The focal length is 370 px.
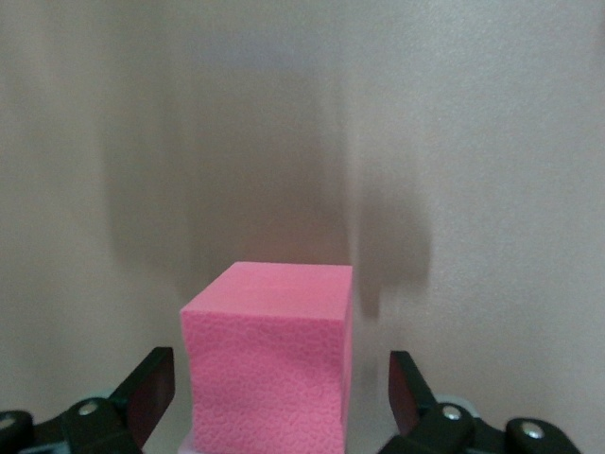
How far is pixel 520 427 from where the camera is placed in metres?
0.097

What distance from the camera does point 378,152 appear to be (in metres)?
0.164

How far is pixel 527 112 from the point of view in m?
0.151

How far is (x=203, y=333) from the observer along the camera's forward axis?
0.127 meters

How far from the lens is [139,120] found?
179mm

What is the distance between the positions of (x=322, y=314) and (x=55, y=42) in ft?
0.602

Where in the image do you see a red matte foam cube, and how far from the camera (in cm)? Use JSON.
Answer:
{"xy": [269, 369], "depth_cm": 12.7}

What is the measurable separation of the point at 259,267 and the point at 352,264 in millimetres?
45

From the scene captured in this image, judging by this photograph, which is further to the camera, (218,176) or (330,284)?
(218,176)

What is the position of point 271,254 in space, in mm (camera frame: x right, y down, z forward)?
(-17, 12, 182)

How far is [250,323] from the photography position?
0.408 feet

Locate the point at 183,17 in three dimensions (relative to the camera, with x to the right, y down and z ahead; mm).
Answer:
(-55, -97, 166)

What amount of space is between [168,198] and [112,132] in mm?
43

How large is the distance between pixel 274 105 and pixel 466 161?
3.50 inches

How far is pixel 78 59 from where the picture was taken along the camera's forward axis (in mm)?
177

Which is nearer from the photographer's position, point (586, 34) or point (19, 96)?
point (586, 34)

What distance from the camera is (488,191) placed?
0.160 metres
